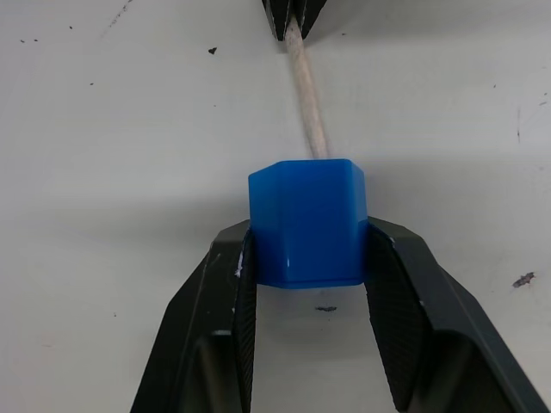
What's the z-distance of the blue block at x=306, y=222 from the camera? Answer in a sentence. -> By my estimate, the blue block at x=306, y=222 is 0.079 m from the camera.
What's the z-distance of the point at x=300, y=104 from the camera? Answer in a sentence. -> By my estimate, the point at x=300, y=104 is 0.103 m from the camera.
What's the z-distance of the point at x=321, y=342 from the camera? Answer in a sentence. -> By my estimate, the point at x=321, y=342 is 0.085 m from the camera.
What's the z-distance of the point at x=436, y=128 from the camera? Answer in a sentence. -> By my estimate, the point at x=436, y=128 is 0.102 m from the camera.
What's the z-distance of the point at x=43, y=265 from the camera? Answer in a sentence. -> By my estimate, the point at x=43, y=265 is 0.099 m from the camera.
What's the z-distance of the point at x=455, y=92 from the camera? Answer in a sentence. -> By my estimate, the point at x=455, y=92 is 0.104 m from the camera.
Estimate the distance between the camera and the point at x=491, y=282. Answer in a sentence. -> The distance from the camera to the point at x=491, y=282 is 0.097 m.
